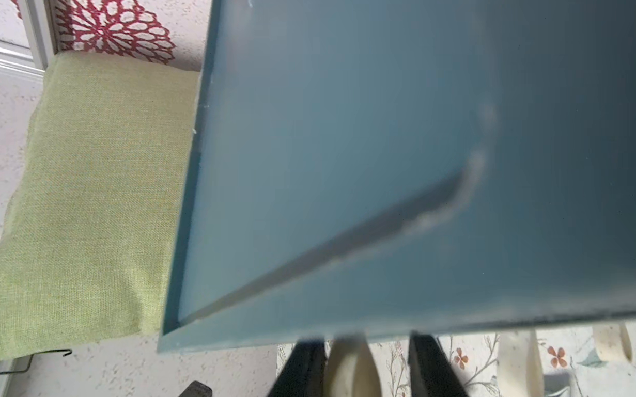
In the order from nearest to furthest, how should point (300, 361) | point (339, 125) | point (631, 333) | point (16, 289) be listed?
1. point (339, 125)
2. point (300, 361)
3. point (631, 333)
4. point (16, 289)

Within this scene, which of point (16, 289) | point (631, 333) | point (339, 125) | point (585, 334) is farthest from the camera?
point (16, 289)

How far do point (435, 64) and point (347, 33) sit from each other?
0.070 feet

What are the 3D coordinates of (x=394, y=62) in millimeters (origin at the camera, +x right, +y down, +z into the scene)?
(11, -18, 46)

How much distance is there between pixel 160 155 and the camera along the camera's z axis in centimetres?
50.8

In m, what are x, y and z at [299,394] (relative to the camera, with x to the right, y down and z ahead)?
(-0.003, 0.037, 0.076)

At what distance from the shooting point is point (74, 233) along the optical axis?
0.46 m

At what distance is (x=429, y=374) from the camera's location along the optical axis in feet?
0.25

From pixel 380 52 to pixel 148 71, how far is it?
606 mm

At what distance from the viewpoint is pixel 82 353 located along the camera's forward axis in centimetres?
60.6

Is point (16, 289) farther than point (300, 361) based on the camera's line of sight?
Yes

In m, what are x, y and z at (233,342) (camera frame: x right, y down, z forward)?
(-0.020, 0.033, 0.095)

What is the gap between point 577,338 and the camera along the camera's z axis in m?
0.21

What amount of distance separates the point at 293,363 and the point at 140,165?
479mm

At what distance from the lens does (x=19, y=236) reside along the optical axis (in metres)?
0.45

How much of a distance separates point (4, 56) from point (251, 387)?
66.8 centimetres

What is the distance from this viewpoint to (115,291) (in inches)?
18.49

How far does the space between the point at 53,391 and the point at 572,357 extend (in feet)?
2.19

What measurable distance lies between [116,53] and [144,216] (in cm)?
32.8

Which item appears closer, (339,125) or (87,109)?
(339,125)

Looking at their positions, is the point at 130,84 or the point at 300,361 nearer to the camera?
the point at 300,361

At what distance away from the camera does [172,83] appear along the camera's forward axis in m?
0.56

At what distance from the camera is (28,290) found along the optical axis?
1.458 feet
